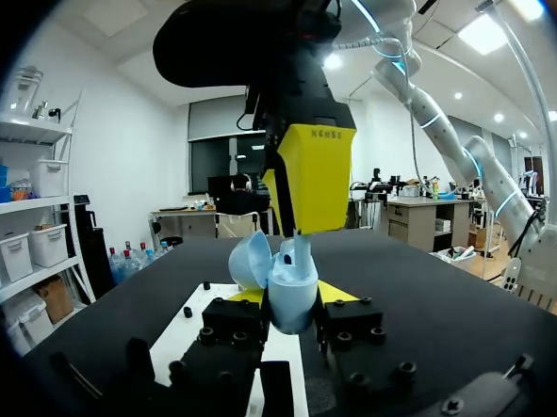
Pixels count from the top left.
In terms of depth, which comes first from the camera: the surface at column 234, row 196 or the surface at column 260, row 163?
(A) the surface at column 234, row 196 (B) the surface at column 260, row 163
A

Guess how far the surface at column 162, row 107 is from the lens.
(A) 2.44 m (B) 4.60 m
A

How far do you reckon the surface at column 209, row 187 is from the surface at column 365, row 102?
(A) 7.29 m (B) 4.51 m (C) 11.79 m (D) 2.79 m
D

